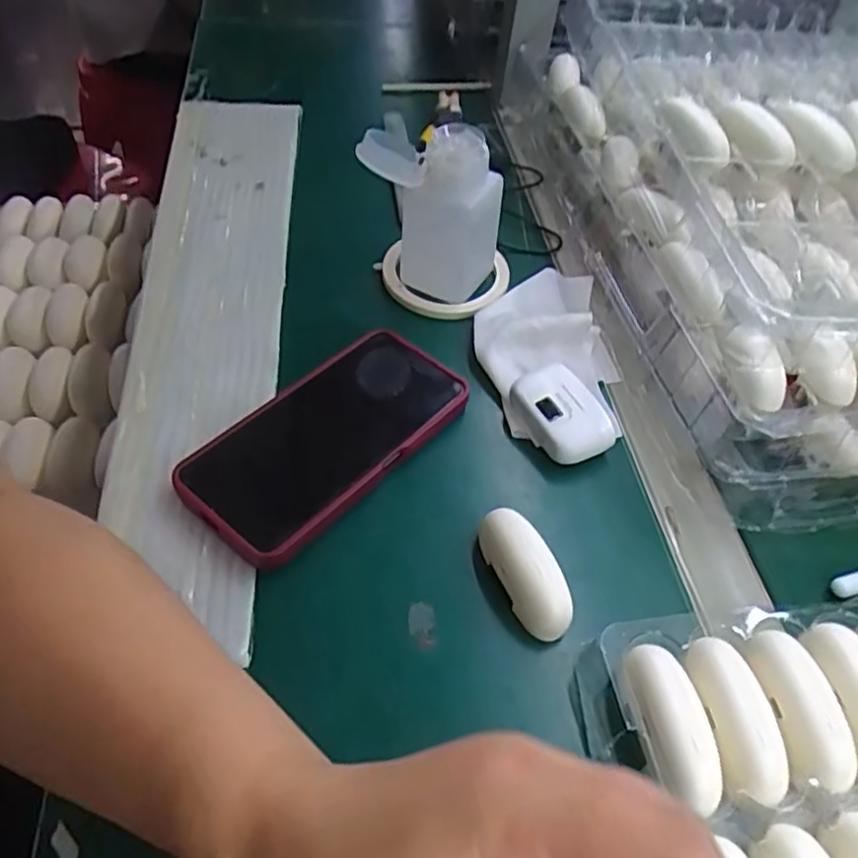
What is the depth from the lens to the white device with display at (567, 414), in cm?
39.9
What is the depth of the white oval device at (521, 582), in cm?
33.5
